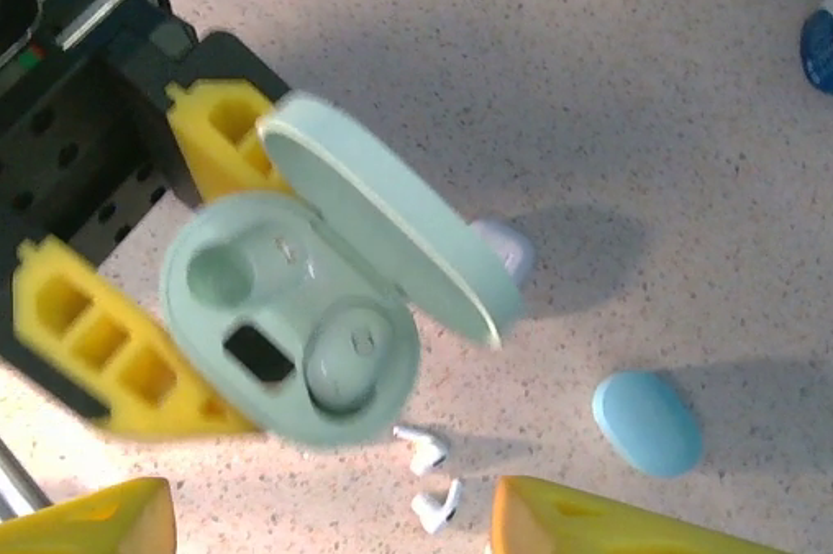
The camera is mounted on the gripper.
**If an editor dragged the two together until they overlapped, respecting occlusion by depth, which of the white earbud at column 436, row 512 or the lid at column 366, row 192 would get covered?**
the white earbud

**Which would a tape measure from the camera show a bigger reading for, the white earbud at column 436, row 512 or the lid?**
the white earbud

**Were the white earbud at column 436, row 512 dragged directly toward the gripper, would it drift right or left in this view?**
left

